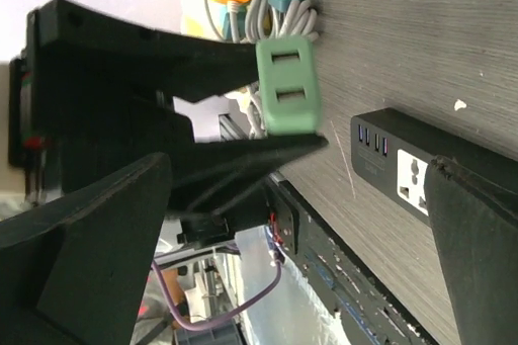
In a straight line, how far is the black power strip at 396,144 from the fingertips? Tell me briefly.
14.7 centimeters away.
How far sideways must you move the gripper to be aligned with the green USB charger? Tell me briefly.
0.3 centimeters to the left, approximately.
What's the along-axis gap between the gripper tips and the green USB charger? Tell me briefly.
4.7 centimeters forward.
